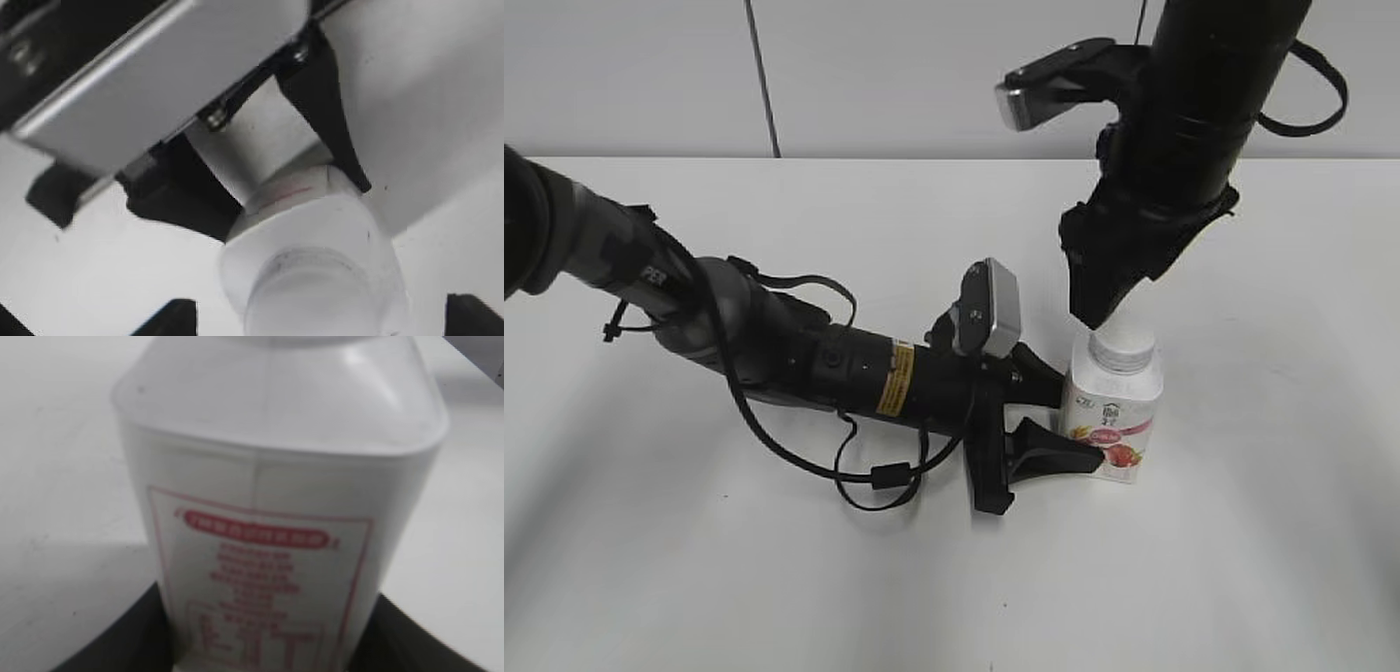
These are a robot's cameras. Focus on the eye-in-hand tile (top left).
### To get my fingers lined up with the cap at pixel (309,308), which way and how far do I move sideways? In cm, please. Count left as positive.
+0.3

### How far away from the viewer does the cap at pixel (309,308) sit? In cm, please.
15.0

